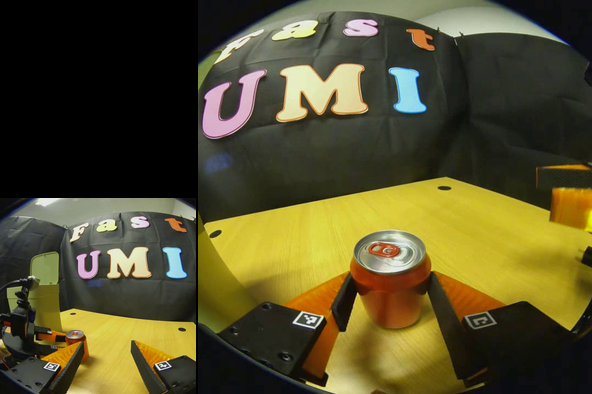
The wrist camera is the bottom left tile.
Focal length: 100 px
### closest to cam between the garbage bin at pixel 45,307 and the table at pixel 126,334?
the garbage bin

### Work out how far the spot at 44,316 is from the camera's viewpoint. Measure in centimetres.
30.1 centimetres

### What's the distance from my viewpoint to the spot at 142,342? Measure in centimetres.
34.9 centimetres

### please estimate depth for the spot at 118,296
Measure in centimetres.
74.9 centimetres

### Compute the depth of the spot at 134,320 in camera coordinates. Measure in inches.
24.8 inches

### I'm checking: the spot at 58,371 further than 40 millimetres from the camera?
yes

